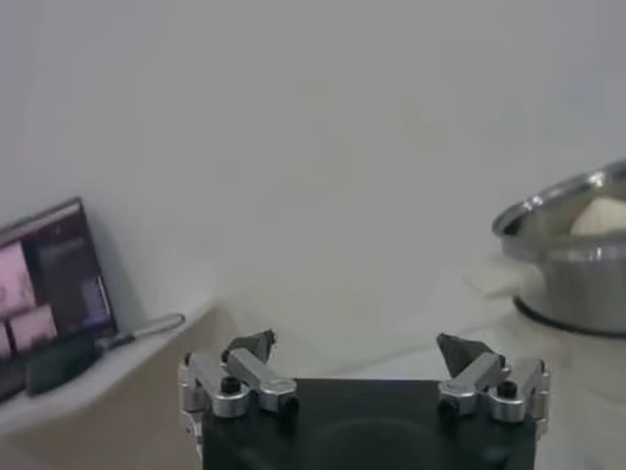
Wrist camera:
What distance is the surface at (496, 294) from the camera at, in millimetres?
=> 304
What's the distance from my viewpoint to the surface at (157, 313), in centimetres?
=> 82.3
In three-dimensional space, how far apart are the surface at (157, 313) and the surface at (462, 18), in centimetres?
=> 74.7
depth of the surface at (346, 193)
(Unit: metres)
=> 0.722
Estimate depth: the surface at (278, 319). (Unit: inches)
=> 30.4
